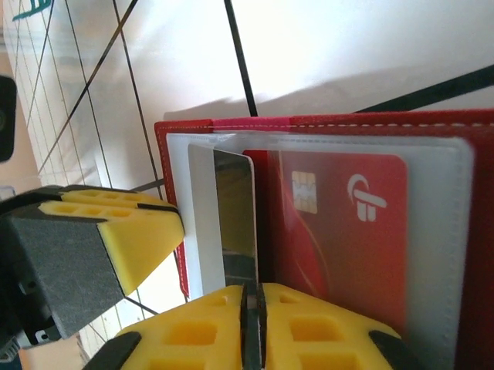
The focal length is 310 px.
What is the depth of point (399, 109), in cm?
7.4
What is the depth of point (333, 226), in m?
0.073
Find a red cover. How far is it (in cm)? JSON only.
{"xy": [472, 125], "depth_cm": 5.3}
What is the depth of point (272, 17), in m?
0.097
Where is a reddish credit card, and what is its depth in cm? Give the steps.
Pixel: (338, 204)
Opposite edges: (336, 303), (338, 152)
Span in pixels = √((338 - 336)² + (303 - 152)²) = 151 px
Real span ≈ 3.8 cm
Distance from the camera = focal length · real span / span in pixels = 310 · 3.8 / 151 = 7.8 cm
